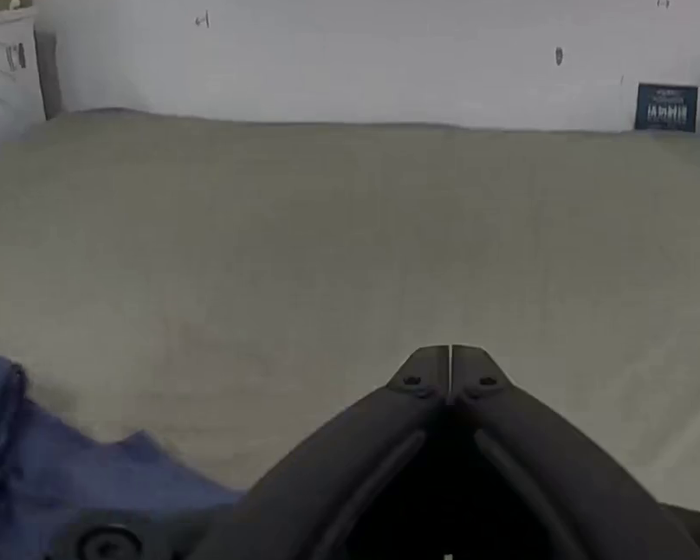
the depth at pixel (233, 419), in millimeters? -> 430 millimeters
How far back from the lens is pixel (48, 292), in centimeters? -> 58.4 centimeters
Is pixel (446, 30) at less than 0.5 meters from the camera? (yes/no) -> no
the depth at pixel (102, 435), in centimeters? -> 40.8 centimeters
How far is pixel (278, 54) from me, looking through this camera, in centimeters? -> 121.0 centimeters
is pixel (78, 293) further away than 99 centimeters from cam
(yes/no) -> no
